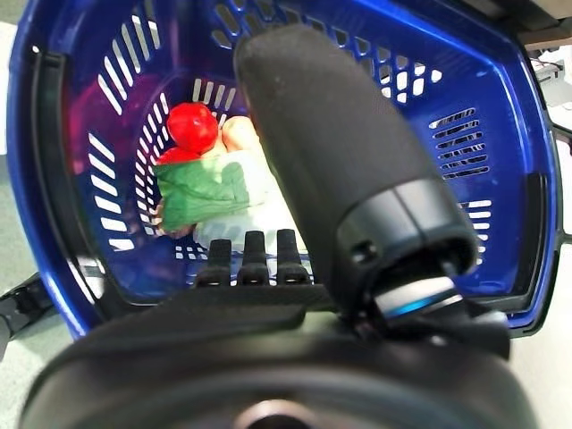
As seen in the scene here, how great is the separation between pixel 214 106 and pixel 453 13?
285 millimetres

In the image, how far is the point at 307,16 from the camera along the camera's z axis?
0.855 feet

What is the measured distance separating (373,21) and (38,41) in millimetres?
266

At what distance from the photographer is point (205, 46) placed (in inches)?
11.82

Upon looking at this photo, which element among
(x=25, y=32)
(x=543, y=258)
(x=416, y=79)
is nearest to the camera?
(x=25, y=32)

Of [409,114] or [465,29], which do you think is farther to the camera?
[409,114]

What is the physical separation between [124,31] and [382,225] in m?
0.270

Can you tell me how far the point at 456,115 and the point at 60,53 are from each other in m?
0.401

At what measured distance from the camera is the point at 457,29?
273 mm

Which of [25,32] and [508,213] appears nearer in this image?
[25,32]

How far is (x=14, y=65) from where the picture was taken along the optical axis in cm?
14.7

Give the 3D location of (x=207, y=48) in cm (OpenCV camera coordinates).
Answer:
(-8.5, -18.0, 30.3)

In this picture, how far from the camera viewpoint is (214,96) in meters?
0.364

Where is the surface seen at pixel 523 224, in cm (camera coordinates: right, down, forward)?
(24.5, 1.6, 27.8)

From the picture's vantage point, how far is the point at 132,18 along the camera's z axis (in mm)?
223

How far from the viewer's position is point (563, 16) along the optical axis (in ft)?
0.813

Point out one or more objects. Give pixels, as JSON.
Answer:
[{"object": "red vegetable", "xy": [193, 127]}]

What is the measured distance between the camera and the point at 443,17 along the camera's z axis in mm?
261
